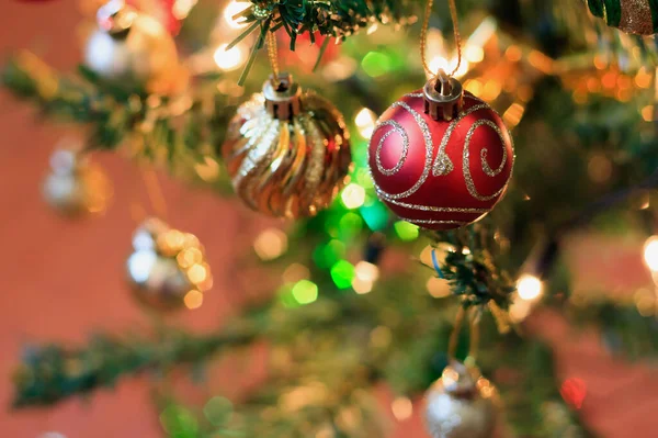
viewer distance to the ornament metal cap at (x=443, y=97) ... 40.0 centimeters
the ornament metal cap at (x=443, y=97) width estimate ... 1.5 centimeters
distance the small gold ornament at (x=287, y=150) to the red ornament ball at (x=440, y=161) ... 7.7 centimeters
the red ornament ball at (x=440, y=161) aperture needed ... 5.7 centimeters
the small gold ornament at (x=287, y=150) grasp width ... 5.5 centimeters
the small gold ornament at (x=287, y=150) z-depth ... 44.4 centimeters
